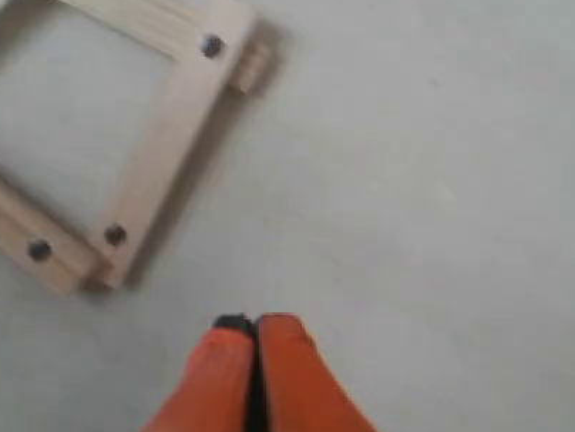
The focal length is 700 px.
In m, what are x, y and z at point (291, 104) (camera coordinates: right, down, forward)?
(0.001, -0.041, 0.259)

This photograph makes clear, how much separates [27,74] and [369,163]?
131 mm

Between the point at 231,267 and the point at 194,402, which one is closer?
the point at 194,402

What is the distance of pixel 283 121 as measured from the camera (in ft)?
0.851

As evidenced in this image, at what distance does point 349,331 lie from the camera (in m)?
0.267

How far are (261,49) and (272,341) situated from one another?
168 millimetres

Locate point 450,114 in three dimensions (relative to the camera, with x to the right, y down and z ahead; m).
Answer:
(0.060, -0.037, 0.260)

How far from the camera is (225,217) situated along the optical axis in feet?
0.860

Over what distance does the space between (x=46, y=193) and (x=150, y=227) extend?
0.041 meters

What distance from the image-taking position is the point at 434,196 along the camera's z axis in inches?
10.35

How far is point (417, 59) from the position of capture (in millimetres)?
258

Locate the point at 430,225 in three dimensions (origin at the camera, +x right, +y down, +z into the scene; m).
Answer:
(0.053, 0.004, 0.264)

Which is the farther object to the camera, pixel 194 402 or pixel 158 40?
pixel 158 40

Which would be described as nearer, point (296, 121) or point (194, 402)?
point (194, 402)

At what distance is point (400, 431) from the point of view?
0.887ft

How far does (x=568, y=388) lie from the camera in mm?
270

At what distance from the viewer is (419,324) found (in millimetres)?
267

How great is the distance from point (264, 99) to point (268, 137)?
1.4 cm

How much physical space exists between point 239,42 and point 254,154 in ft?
0.137

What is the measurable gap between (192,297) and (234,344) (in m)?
0.164

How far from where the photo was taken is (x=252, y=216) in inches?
10.32
